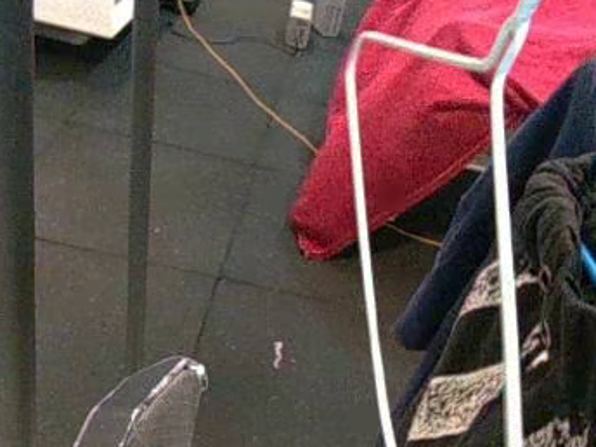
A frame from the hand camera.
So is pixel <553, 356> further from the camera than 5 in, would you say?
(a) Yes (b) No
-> (a) Yes
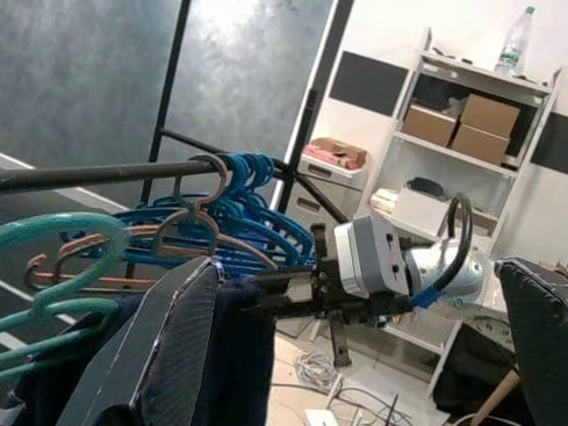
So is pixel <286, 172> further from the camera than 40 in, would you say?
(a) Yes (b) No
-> (b) No
